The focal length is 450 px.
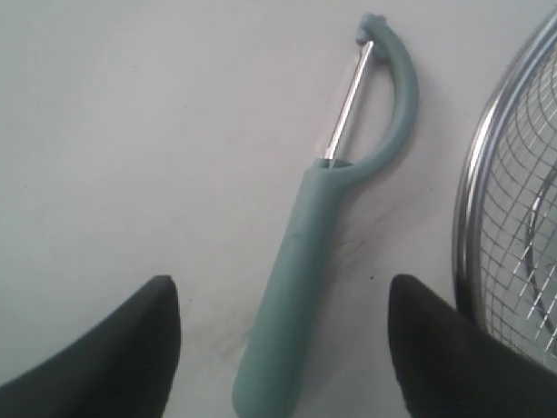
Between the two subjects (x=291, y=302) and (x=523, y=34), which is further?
(x=523, y=34)

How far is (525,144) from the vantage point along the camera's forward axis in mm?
188

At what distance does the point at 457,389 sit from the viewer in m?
0.078

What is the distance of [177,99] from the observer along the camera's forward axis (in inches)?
7.44

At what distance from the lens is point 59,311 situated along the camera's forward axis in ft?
0.608

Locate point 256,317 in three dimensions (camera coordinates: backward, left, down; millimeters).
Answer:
(-182, 9, 43)

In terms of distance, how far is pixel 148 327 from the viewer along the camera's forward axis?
0.097 meters

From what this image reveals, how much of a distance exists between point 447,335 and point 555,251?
5.11 inches

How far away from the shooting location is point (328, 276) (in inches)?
7.39

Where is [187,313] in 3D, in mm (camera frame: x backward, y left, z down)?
(-186, 37, 43)

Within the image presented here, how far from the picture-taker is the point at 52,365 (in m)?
0.078

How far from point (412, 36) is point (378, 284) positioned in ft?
0.351

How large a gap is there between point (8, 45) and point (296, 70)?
0.398 ft

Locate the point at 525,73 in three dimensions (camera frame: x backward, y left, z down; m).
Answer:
(-0.105, -0.058, -0.032)

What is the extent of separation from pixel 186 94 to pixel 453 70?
11.5cm

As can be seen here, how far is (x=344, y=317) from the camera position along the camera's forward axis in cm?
18.8

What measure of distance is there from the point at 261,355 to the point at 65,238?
0.305ft

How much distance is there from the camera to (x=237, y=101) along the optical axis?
0.190 metres

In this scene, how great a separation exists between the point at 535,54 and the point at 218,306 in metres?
0.141
